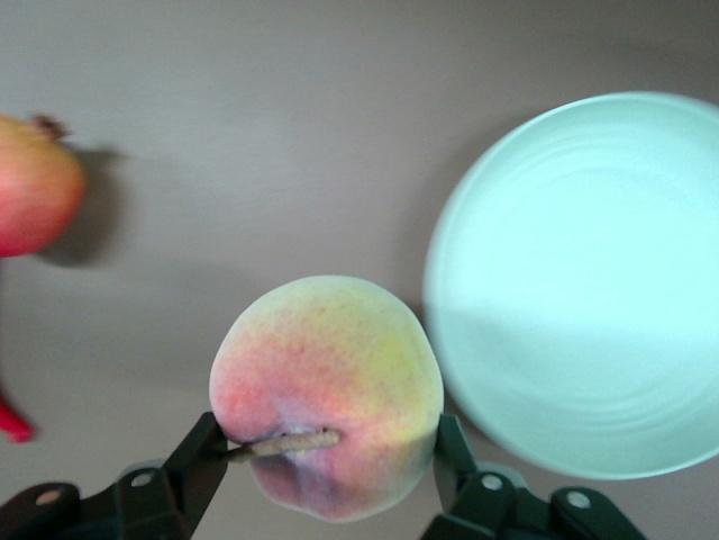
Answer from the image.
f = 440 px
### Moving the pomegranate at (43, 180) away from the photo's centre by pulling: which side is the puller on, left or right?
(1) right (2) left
(2) left

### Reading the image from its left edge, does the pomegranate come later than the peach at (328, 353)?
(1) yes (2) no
(2) no

